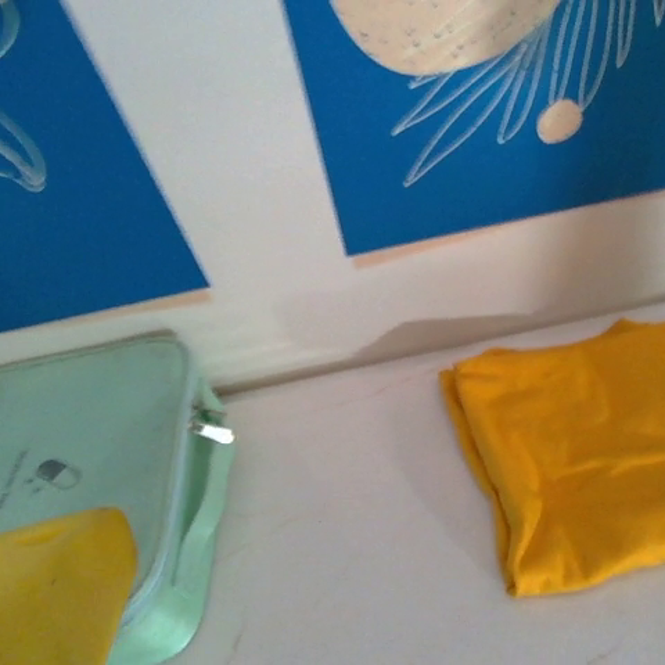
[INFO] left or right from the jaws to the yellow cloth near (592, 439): Right
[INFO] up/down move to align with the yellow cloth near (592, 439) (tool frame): Down 20.5cm
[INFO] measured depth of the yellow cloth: 45.2cm
